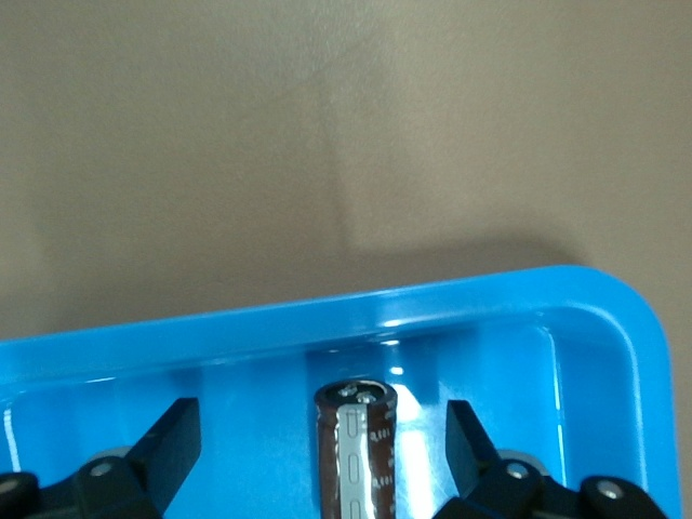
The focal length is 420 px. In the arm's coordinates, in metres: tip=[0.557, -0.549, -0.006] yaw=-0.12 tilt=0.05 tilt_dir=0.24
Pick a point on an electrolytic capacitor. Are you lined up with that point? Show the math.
Electrolytic capacitor: at (355, 448)
Going straight down, the gripper lands at: (323, 422)
Offset right in the image ≈ 0.011 m
Offset up in the image ≈ 0.006 m, ignoring height (the point only appears below the landing spot because of the viewpoint)
Image right, in the arm's axes = (cos(yaw), sin(yaw)) = (cos(-0.12), sin(-0.12)) = (0.993, -0.120)
Image up, in the arm's axes = (-sin(yaw), cos(yaw)) = (0.120, 0.993)
Move = offset right * image right + offset up * image up = 0.011 * (0.993, -0.120) + 0.006 * (0.120, 0.993) = (0.012, 0.005) m
Target = tip + move = (0.557, -0.549) + (0.012, 0.005) = (0.569, -0.544) m
Length of the move = sqrt(0.012^2 + 0.005^2) = 0.013 m
Lined up (within 0.02 m)? 0.013 < 0.02, so yes
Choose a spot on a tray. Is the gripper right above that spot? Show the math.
Tray: at (454, 303)
Going straight down, the gripper lands at: (323, 422)
Offset right in the image ≈ 0.043 m
Offset up in the image ≈ 0.052 m
Image right, in the arm's axes = (cos(yaw), sin(yaw)) = (cos(-0.12), sin(-0.12)) = (0.993, -0.120)
Image up, in the arm's axes = (-sin(yaw), cos(yaw)) = (0.120, 0.993)
Move = offset right * image right + offset up * image up = 0.043 * (0.993, -0.120) + 0.052 * (0.120, 0.993) = (0.049, 0.046) m
Target = tip + move = (0.557, -0.549) + (0.049, 0.046) = (0.606, -0.503) m
Length of the move = sqrt(0.049^2 + 0.046^2) = 0.067 m
Lined up (within 0.02 m)? 0.067 >= 0.02, so no
